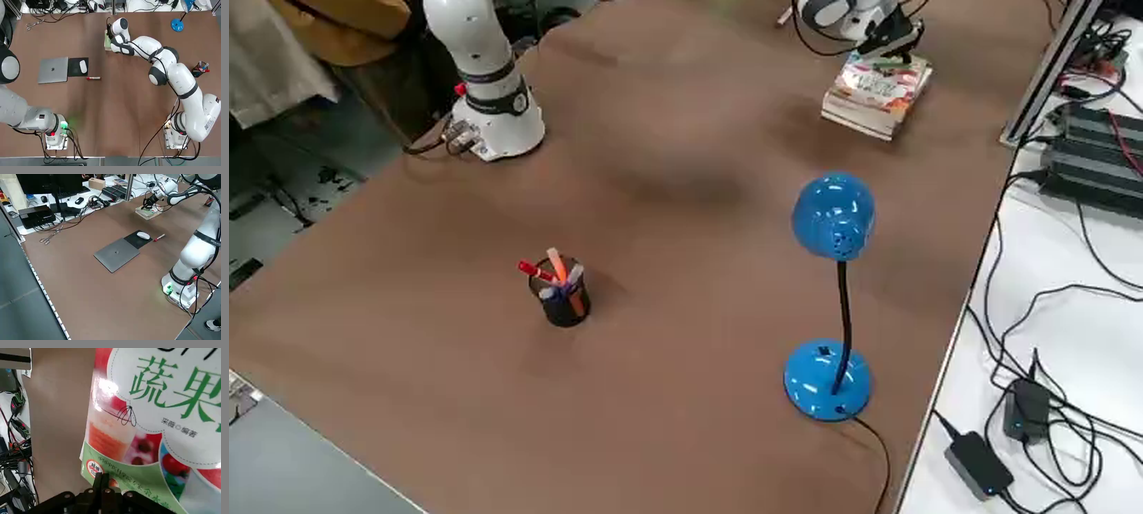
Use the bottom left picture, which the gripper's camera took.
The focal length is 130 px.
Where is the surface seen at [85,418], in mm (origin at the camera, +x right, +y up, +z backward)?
(-43, 22, -224)

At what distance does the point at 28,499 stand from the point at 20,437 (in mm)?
309

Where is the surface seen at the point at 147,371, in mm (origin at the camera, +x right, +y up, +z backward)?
(26, 43, -95)

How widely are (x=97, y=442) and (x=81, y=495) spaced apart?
0.059 m

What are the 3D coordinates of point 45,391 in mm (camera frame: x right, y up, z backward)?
(-133, 82, -270)

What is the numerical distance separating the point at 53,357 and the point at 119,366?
17.4cm

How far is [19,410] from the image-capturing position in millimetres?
393

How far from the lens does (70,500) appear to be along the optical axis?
99 millimetres

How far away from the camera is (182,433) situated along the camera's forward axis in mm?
93

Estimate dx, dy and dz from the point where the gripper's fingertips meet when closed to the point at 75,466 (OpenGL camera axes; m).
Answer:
(-0.069, -0.021, -0.132)

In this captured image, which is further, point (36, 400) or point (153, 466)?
point (36, 400)

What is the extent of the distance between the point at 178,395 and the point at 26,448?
18.49 inches

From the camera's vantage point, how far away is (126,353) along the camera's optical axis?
0.327 feet

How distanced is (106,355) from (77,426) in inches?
6.09

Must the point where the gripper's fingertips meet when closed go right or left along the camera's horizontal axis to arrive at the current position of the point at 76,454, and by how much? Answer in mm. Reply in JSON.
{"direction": "left", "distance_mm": 60}

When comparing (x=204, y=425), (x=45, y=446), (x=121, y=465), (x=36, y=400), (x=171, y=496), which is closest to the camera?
(x=204, y=425)

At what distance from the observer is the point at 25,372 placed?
28.5 cm

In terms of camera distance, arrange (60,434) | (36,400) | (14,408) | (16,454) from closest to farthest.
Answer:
(60,434), (36,400), (14,408), (16,454)

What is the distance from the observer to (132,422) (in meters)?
0.114

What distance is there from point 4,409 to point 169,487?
0.565m

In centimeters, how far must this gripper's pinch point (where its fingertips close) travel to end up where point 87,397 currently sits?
12.1

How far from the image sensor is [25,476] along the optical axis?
54.2cm

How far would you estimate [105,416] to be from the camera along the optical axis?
0.130m

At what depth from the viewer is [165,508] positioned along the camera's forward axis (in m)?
0.086

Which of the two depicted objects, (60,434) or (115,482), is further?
(60,434)

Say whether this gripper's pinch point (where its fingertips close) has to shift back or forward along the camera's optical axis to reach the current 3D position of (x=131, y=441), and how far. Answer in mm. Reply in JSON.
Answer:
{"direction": "back", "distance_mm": 36}

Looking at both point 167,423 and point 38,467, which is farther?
point 38,467
